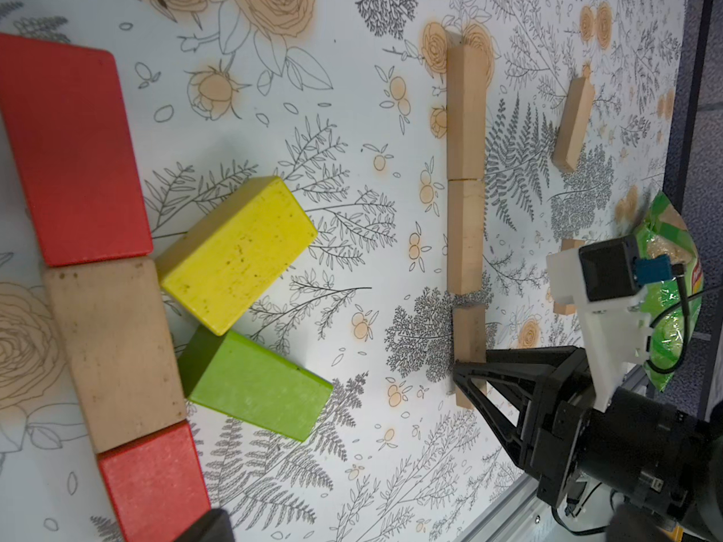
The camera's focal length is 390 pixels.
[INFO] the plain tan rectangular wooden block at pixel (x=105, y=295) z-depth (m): 0.124
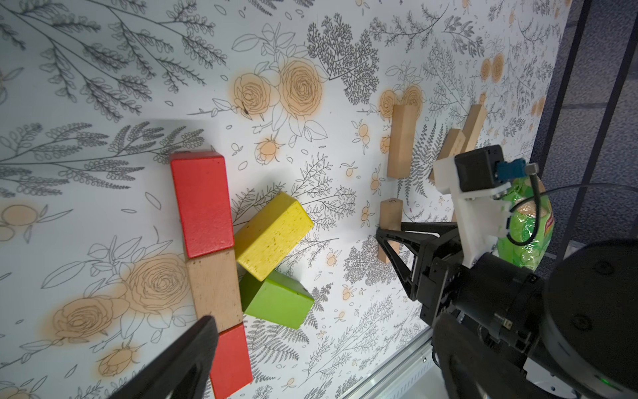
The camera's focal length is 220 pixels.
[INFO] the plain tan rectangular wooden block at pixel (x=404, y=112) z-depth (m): 0.238
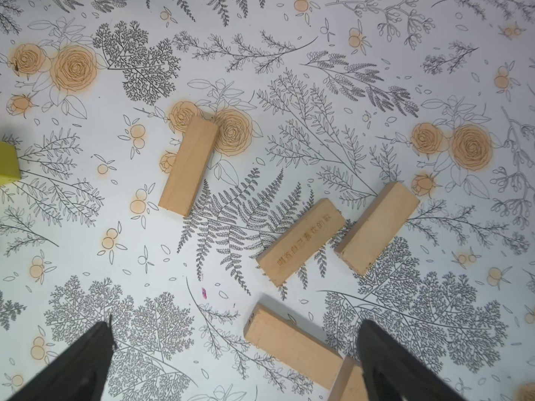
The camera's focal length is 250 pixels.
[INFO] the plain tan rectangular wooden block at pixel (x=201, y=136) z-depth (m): 0.208
